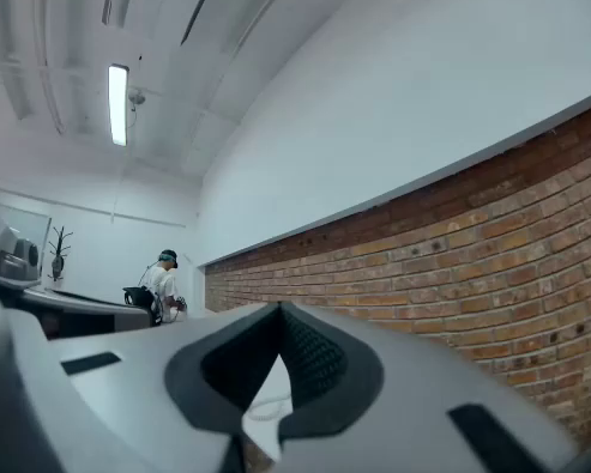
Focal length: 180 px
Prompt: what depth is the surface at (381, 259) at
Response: The camera is 78 cm from the surface at (381, 259).

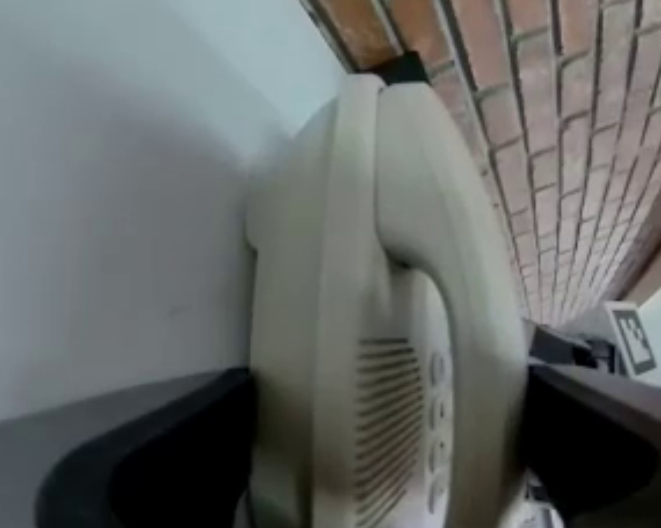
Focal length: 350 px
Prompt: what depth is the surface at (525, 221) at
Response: The camera is 71 cm from the surface at (525, 221).

